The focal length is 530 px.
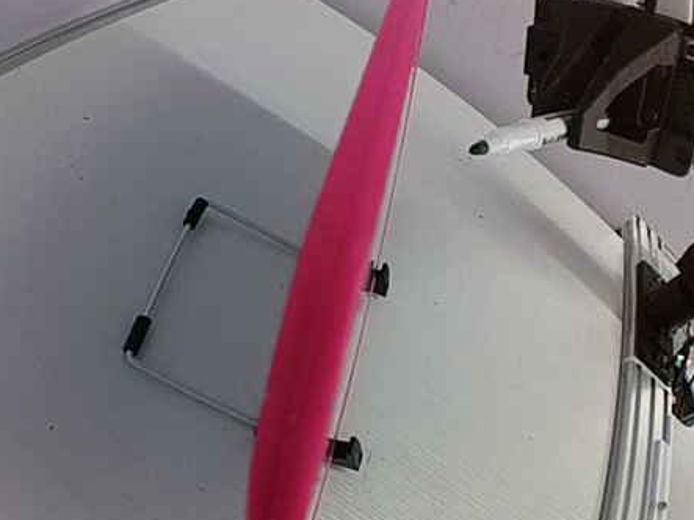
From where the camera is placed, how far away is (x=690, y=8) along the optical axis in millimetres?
197

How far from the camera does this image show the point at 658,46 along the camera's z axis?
18.1cm

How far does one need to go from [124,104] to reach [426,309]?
13.28 inches

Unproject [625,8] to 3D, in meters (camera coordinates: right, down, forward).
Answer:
(0.126, -0.111, 0.199)

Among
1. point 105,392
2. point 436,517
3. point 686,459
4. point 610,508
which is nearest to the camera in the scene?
point 105,392

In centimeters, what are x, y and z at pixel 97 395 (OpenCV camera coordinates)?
(-15.5, 8.5, 30.0)

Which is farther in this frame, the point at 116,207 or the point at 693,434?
the point at 693,434

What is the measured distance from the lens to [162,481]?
0.952 ft

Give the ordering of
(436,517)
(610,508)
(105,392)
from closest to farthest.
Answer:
(105,392)
(436,517)
(610,508)

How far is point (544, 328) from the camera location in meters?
0.546

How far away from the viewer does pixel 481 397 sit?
449 millimetres

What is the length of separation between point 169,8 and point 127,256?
1.237ft

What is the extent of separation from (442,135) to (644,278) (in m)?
0.359

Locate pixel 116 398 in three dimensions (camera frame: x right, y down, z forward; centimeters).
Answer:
(-14.4, 8.7, 30.6)

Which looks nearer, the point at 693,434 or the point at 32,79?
the point at 32,79

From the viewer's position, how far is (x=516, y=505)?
40.1cm

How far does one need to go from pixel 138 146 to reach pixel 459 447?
1.216 ft

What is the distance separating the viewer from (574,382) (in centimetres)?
52.2

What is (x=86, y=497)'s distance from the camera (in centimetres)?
26.3

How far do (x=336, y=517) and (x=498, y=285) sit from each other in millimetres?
309

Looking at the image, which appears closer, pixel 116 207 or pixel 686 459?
pixel 116 207

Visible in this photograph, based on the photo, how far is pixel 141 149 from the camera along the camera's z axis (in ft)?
1.413

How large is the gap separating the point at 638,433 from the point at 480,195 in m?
0.333
